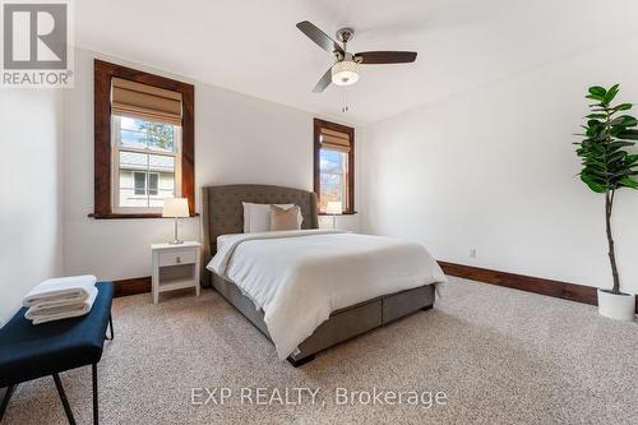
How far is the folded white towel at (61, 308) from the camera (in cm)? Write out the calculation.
Edges: (24, 317), (98, 294)
True span ≈ 39.9 cm
Apparent span = sqrt((98 - 24)^2 + (317 - 294)^2) = 77 px
Focal length ≈ 260 px
Depth = focal length * true span / apparent span = 260 * 39.9 / 77 = 134.7 cm
